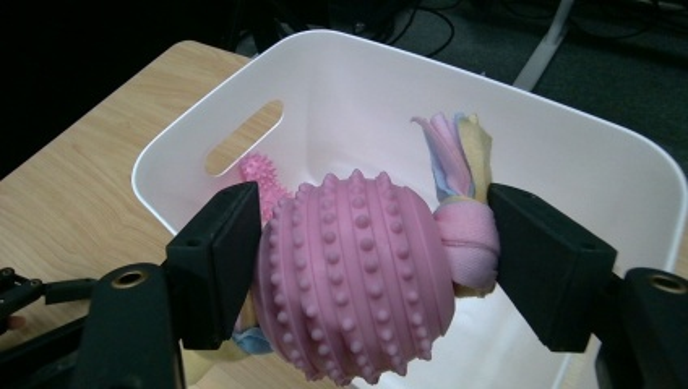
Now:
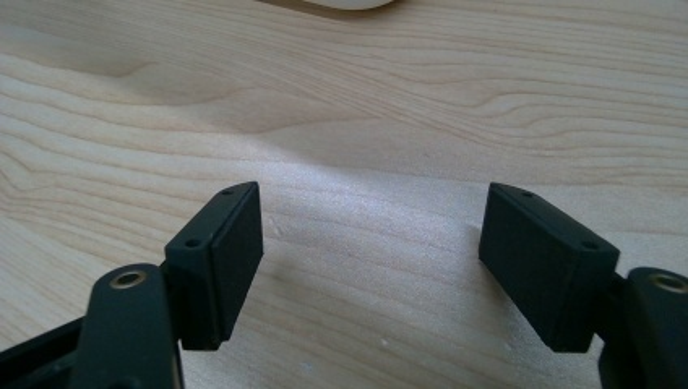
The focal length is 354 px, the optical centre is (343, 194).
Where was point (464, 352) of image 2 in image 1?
out of view
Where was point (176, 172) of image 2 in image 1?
out of view
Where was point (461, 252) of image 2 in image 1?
out of view
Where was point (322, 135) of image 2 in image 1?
out of view
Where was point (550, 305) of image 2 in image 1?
on the gripper
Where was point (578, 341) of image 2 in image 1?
on the gripper
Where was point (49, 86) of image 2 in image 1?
out of view
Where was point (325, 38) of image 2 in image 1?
out of view
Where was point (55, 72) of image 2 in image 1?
out of view
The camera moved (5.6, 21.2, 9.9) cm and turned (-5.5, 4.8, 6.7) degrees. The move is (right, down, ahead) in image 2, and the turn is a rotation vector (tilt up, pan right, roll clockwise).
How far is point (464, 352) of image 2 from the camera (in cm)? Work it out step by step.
Match in image 1: out of view, so can't triangulate
Depth ≈ 9.3 cm
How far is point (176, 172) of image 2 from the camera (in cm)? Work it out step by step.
Match in image 1: out of view, so can't triangulate
Depth ≈ 13.1 cm
